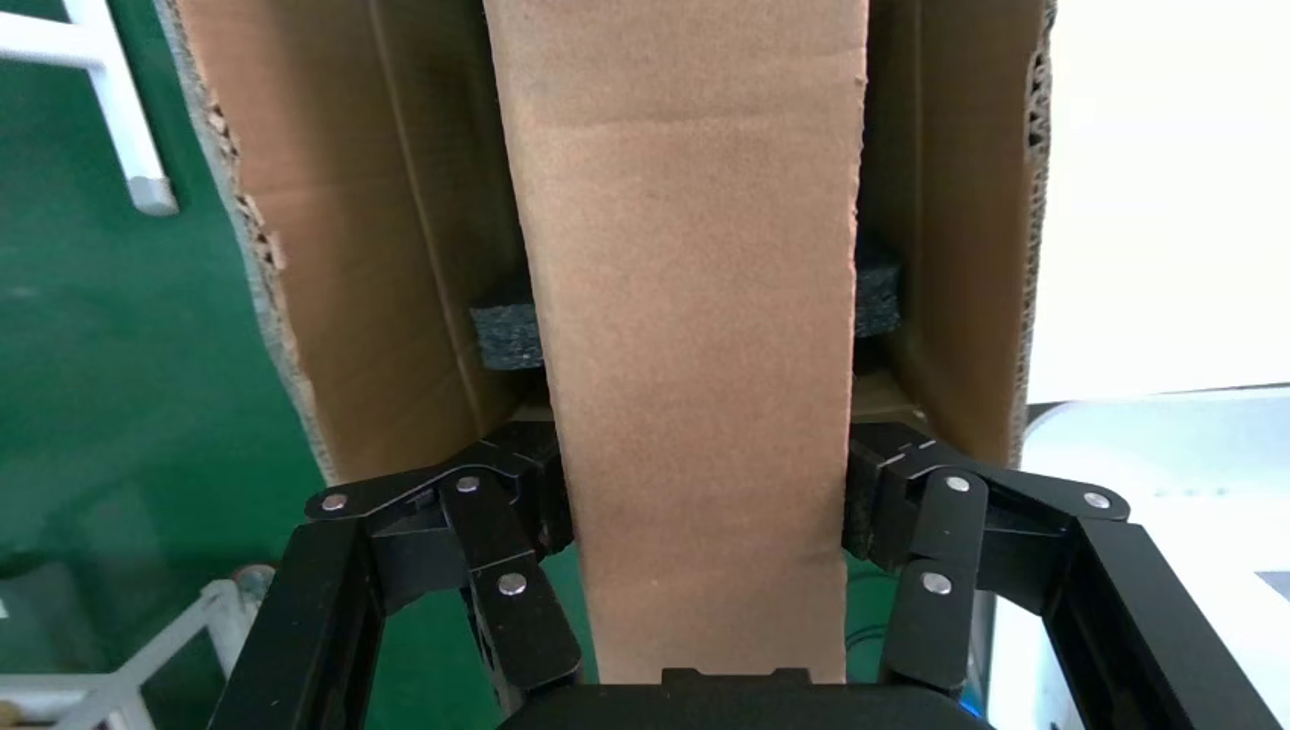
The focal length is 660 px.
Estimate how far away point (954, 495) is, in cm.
11.3
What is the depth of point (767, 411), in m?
0.123
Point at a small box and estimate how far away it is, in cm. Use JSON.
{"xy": [685, 303], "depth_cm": 11.5}
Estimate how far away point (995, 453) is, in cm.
28.2
